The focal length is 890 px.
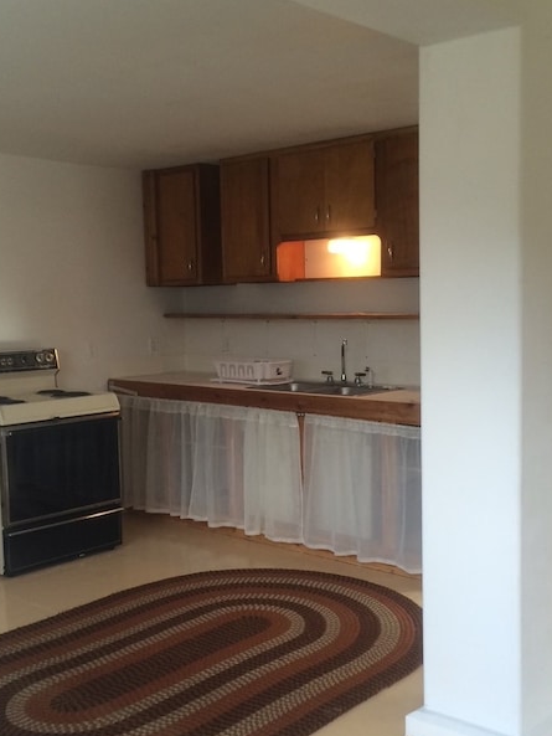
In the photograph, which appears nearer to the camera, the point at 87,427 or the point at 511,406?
the point at 511,406

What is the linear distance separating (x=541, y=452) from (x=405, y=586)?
70.2 inches

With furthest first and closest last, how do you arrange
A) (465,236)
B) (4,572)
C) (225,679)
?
(4,572) → (225,679) → (465,236)

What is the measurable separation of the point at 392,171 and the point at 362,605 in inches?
84.8

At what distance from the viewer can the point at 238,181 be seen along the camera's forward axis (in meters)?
5.28

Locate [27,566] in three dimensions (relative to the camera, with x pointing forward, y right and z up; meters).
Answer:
(4.51, -1.27, -1.01)

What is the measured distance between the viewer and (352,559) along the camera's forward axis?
177 inches

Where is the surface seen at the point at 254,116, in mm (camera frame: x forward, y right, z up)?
(4164, -97, 1158)

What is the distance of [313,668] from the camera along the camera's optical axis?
3.25m

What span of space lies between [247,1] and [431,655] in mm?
2019

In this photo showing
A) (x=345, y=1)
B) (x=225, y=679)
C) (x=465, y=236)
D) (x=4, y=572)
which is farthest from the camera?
(x=4, y=572)

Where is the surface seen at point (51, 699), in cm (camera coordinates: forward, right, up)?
(308, -79, -116)

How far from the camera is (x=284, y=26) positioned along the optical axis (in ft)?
9.32

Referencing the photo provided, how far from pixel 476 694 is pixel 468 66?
1.81 meters

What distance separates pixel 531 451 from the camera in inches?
98.5

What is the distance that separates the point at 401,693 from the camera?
9.98 ft

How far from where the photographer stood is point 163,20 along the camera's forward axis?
277 cm

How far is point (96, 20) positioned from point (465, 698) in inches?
92.2

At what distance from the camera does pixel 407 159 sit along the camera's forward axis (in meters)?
4.48

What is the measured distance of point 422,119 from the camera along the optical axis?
102 inches

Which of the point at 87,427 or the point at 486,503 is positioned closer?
the point at 486,503

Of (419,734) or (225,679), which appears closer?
(419,734)

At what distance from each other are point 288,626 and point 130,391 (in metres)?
2.29
